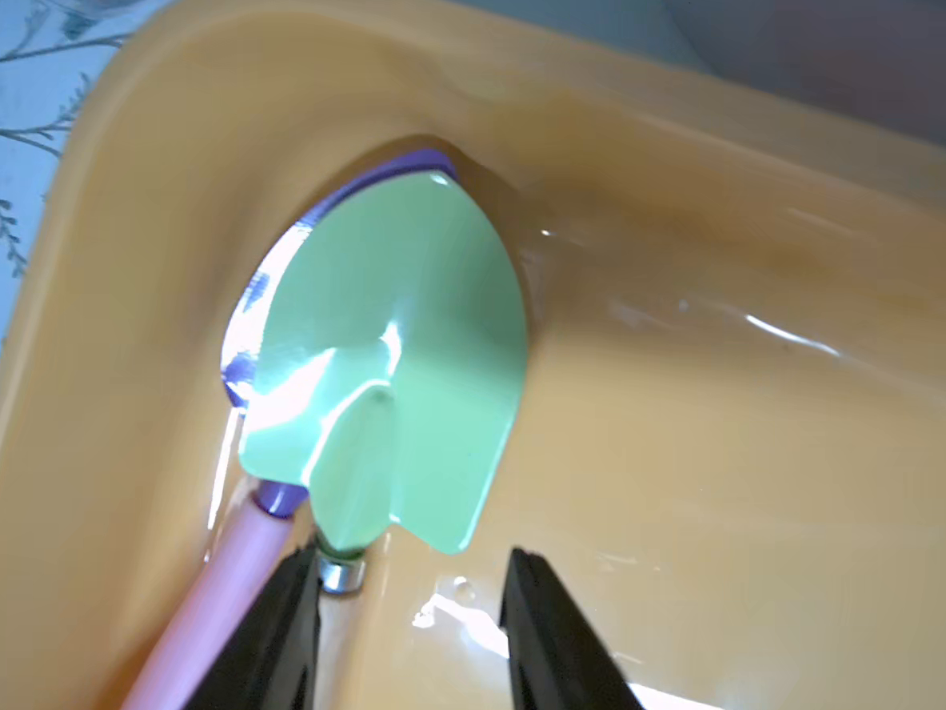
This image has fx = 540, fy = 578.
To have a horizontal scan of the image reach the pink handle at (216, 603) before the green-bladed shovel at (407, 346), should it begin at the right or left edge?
left
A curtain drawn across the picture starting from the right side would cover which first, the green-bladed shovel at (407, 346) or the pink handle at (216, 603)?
the green-bladed shovel
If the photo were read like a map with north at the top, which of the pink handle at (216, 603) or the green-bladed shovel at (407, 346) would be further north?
the green-bladed shovel
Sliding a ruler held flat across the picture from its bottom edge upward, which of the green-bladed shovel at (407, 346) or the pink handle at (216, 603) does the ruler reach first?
the pink handle
